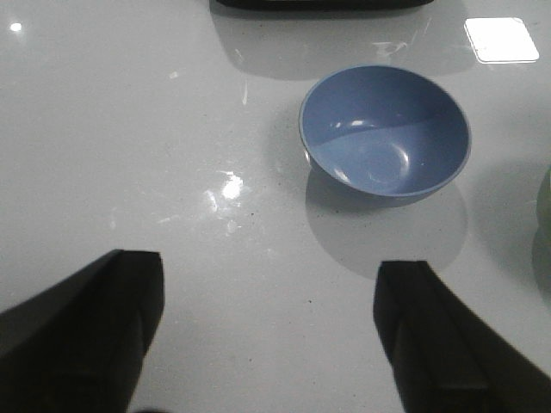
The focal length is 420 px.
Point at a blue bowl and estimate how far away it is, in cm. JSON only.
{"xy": [381, 128], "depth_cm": 39.6}
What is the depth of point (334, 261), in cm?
33.3
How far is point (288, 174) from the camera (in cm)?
37.7
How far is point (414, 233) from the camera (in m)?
0.349
